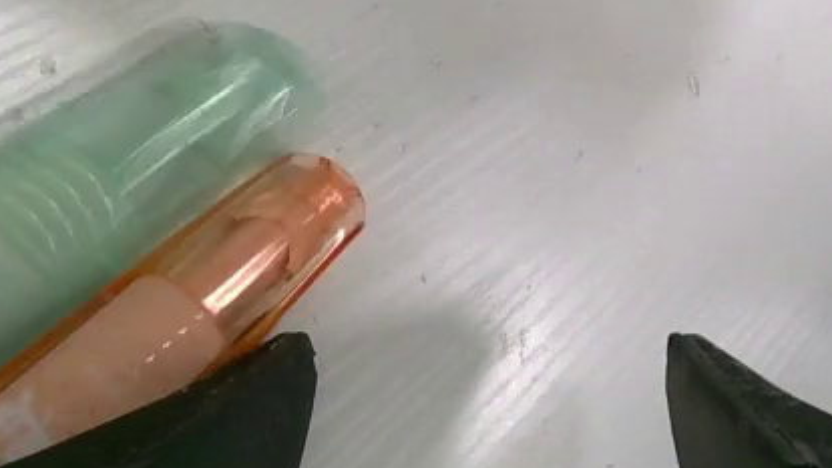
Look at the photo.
<question>In standard image coordinates, is the x value of the green highlighter seen at (85, 173) less than half the image width?</question>
<answer>yes</answer>
<question>Would the green highlighter seen at (85, 173) survive a crop that discards everything to the right of the gripper?</question>
<answer>yes</answer>
